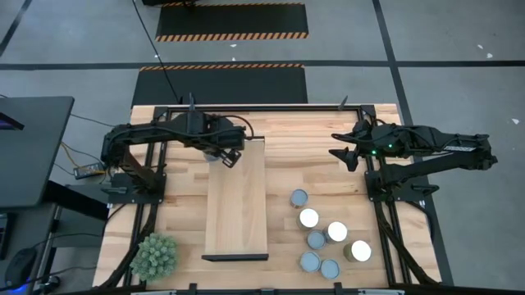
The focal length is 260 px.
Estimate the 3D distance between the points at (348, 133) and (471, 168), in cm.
37.7
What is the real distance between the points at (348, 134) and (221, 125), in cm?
40.2
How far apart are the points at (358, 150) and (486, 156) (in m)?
0.346
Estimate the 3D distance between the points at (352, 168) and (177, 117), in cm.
48.8
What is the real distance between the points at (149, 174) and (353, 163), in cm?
67.0
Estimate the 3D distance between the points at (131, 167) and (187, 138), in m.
0.287
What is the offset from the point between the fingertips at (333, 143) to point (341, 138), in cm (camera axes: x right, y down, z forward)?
3.0, -1.9, 1.1
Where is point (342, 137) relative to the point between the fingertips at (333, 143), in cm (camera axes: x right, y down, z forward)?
3.2, -2.2, 0.8
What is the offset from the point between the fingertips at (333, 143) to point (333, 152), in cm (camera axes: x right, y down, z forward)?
-1.0, 2.8, -3.8
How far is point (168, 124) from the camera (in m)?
0.618
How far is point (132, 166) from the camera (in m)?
0.780
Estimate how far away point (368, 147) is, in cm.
74.7
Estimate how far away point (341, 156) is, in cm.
79.3
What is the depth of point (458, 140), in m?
0.694
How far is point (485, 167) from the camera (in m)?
0.765
